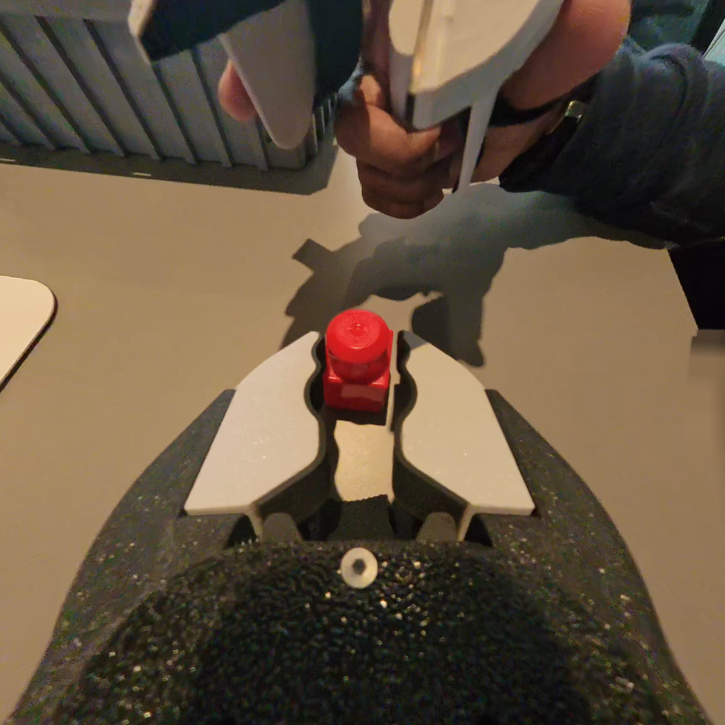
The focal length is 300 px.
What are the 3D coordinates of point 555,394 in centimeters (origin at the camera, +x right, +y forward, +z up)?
(11.2, 17.6, -1.8)

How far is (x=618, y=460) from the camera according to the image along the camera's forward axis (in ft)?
0.52

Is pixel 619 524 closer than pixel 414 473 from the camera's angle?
No

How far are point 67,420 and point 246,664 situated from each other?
18.9cm

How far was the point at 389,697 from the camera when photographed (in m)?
0.04

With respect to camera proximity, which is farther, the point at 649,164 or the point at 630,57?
the point at 649,164

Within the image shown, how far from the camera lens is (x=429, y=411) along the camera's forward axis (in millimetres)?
91

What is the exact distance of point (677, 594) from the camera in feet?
0.44

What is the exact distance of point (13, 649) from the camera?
12.2 cm

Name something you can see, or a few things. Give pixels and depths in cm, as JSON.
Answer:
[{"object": "bench", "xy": [157, 298], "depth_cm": 20.1}]

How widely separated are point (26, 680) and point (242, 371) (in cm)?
14.5

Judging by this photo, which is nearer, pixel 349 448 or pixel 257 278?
pixel 349 448

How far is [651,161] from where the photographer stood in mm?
193

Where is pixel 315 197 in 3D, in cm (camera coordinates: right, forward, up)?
(-3.9, 25.0, 13.6)

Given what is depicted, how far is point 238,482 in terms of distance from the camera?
6.8cm

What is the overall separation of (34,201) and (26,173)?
42mm

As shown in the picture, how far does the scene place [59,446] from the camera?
0.16 metres

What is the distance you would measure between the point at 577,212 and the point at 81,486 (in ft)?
1.23
